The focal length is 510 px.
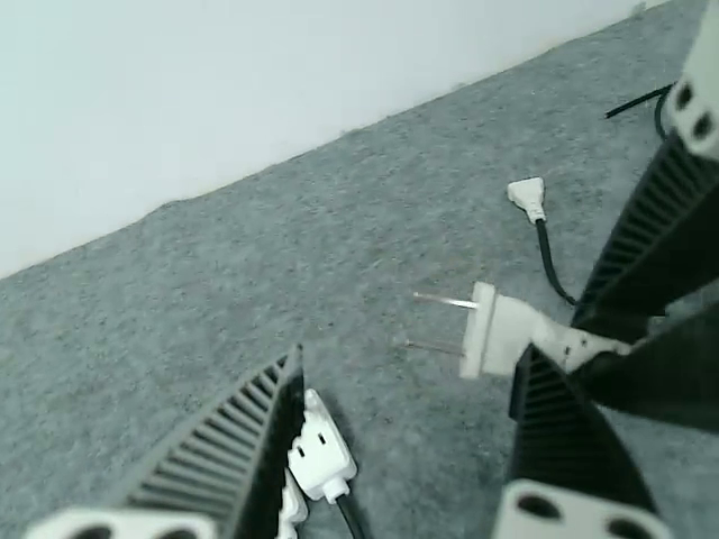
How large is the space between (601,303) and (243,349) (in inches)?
9.56

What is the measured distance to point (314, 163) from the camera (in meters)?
0.46

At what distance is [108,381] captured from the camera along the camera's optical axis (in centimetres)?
33.4

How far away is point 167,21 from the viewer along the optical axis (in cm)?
38.3

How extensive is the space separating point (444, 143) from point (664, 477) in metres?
0.30

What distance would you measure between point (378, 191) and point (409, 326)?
0.14 meters

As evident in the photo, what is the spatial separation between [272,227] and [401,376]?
0.592 ft

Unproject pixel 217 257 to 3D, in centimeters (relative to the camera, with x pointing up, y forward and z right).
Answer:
(1.1, 39.5, -10.9)

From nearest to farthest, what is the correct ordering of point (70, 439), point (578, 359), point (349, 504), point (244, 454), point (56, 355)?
point (244, 454) < point (578, 359) < point (349, 504) < point (70, 439) < point (56, 355)

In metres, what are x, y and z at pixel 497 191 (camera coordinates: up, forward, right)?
(0.059, 0.378, 0.104)

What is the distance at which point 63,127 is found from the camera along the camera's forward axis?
0.40m

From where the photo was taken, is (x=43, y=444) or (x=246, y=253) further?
(x=246, y=253)

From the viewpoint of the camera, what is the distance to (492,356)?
131 millimetres

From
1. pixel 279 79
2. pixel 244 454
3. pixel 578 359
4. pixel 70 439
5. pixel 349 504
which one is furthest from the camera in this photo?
pixel 279 79

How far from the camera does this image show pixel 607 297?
126 millimetres

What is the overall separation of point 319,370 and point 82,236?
0.966 ft

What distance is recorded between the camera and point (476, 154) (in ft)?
1.37

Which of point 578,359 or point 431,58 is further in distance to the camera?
point 431,58

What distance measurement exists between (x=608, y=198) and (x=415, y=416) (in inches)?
8.02

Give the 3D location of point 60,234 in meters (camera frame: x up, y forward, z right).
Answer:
(0.033, 0.455, -0.266)

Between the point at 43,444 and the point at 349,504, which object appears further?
the point at 43,444

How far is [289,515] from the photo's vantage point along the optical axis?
23.3 centimetres

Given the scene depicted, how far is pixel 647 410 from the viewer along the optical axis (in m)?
0.11
